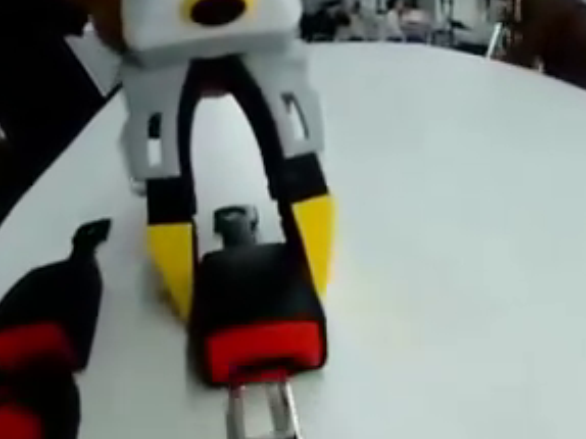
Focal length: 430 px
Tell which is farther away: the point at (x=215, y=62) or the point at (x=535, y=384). the point at (x=215, y=62)
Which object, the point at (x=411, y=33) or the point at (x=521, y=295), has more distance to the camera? the point at (x=411, y=33)
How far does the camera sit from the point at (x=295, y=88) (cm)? 20.7 cm
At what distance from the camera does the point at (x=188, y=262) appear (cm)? 18.7 cm
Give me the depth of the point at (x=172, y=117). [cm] 19.5 cm
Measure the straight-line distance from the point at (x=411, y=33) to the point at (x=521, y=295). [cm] 543.4 cm
